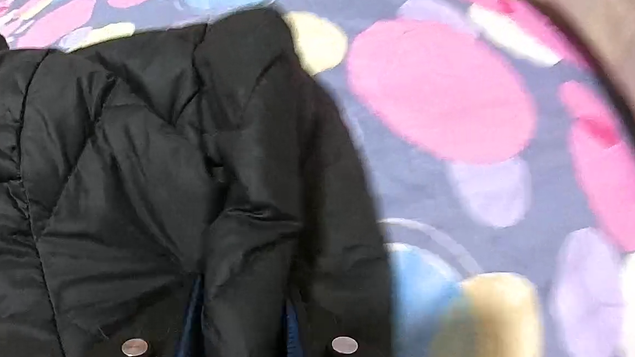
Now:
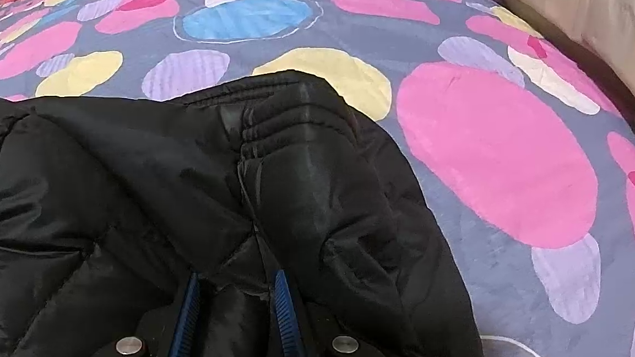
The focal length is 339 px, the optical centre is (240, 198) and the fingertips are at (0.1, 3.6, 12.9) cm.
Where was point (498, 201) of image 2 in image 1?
[427, 125]
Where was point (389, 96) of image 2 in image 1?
[344, 48]
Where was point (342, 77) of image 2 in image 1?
[309, 35]
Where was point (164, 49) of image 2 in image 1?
[168, 20]
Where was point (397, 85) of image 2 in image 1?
[353, 38]
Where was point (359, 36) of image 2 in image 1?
[331, 0]
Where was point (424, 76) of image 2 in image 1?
[380, 30]
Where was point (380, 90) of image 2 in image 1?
[337, 44]
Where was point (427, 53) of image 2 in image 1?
[388, 11]
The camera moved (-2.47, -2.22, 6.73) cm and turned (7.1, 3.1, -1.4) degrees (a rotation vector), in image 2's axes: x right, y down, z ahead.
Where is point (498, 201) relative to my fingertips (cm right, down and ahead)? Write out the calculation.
Match in image 1: (427, 125)
Lens distortion: too large to triangulate
Depth ≈ 14.2 cm
Right of the camera ≈ 13.7 cm
Down from the camera ≈ 0.2 cm
From the fingertips = (right, down, depth) - fingertips = (13.7, 0.2, 14.2) - (0.1, 3.6, 12.9) = (13.6, -3.4, 1.3) cm
Would the fingertips close on that exact spot? no
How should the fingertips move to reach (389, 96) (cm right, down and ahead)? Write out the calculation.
Match in image 1: (344, 48)
Lens distortion: large, but it mostly cancels out here
Corrected for the turn = (344, 48) rotated by (-7.1, -3.1, 1.4) degrees = (323, 100)
Shift in x = 323 - 389 = -66 px
Pixels from centre = 323 - 240 = 83 px
Depth = (focal length × move right - pixels from centre × move ahead) / shift = (339 × (-2.47) - 83 × 6.73) / (-66) = (-837.33 - 558.59) / (-66) = -1395.92 / (-66) = 21.2 cm
Right of the camera ≈ 10.3 cm
Down from the camera ≈ -7.1 cm
From the fingertips = (right, down, depth) - fingertips = (10.3, -7.1, 21.2) - (0.1, 3.6, 12.9) = (10.2, -10.7, 8.3) cm
Would the fingertips close on that exact spot? no
